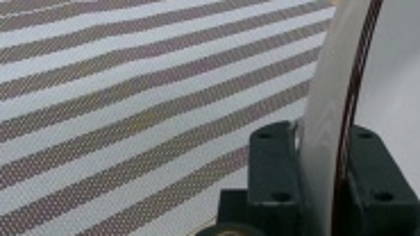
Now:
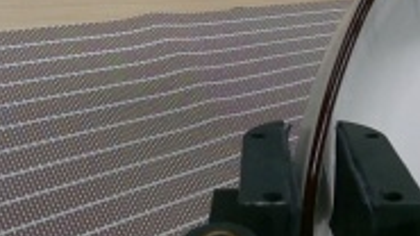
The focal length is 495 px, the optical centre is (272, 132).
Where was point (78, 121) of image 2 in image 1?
out of view
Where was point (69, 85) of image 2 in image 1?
out of view
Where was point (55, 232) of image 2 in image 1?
out of view
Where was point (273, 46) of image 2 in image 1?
out of view
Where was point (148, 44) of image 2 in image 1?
out of view
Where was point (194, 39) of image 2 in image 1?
out of view
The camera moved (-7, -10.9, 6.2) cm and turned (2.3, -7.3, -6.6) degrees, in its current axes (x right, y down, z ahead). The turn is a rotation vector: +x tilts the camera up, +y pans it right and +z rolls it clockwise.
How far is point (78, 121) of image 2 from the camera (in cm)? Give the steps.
In image 1: out of view, so can't triangulate
Depth ≈ 24.2 cm
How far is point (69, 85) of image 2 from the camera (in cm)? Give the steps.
In image 1: out of view, so can't triangulate
Depth ≈ 25.4 cm
